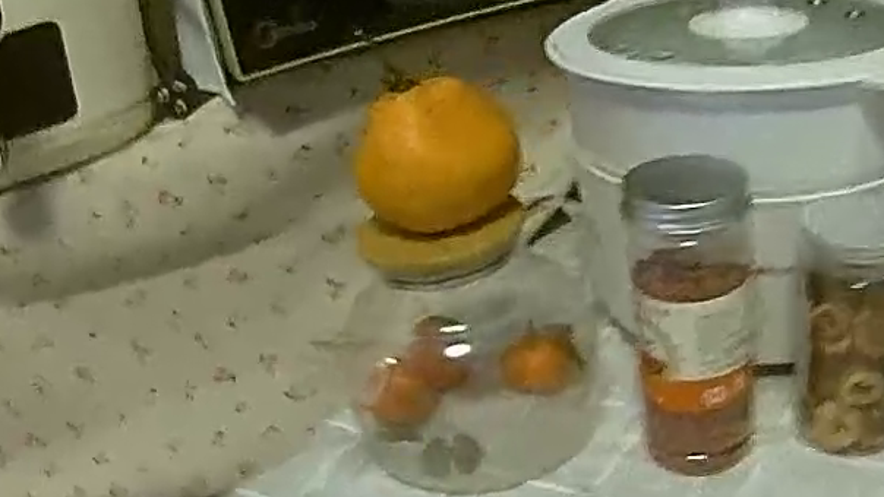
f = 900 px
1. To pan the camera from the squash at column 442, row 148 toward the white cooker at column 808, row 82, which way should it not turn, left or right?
left
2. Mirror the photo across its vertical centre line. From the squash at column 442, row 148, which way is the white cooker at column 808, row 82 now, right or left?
left
